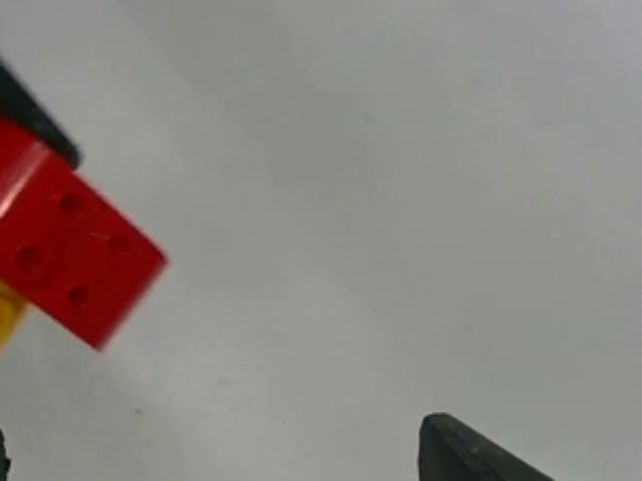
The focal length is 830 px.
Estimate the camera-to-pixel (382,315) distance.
44.2 centimeters.
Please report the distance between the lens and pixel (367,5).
52.7 centimeters.
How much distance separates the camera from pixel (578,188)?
46.1 centimeters.
